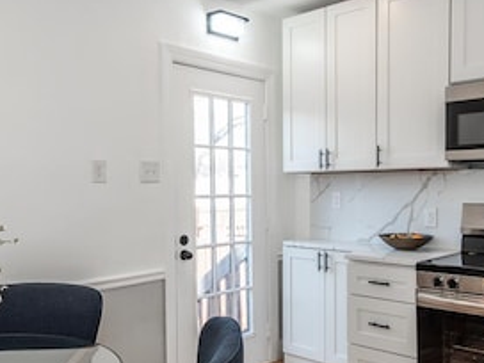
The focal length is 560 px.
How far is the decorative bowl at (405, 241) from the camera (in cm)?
349.6
